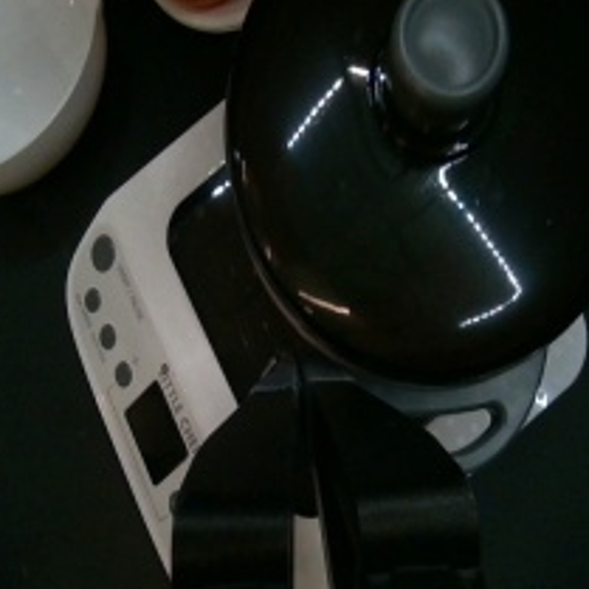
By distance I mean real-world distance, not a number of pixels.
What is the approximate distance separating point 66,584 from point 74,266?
0.349ft

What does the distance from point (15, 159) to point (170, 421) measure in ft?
0.363

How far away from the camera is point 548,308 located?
4.20 inches

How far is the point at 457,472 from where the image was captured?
7.8 cm

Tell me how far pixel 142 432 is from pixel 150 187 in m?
0.076

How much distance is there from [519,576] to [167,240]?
0.585 ft

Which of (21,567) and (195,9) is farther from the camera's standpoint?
(195,9)

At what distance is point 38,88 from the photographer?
0.749ft

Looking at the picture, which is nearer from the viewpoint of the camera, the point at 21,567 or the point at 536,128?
the point at 536,128

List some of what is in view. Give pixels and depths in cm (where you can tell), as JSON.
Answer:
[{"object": "white bowl", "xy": [1, 71], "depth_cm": 23.2}, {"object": "knob", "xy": [443, 26]}]

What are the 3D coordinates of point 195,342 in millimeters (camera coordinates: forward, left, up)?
(172, 39, -14)

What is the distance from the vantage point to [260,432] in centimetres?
9.2

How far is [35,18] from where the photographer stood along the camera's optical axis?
0.770 ft

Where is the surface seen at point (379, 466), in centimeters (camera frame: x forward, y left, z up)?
(8.1, -1.5, -2.4)

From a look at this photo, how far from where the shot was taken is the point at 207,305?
0.575 feet

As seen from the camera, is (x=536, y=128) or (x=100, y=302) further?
(x=100, y=302)

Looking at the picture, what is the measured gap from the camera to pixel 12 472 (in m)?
0.197

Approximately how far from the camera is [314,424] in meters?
0.114
